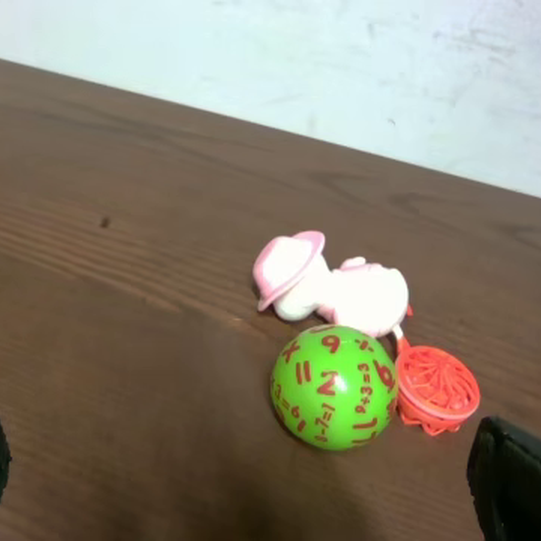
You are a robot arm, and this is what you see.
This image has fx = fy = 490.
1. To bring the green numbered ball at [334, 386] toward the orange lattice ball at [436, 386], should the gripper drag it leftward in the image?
no
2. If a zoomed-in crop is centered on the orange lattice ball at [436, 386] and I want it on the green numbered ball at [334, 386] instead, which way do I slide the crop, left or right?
left
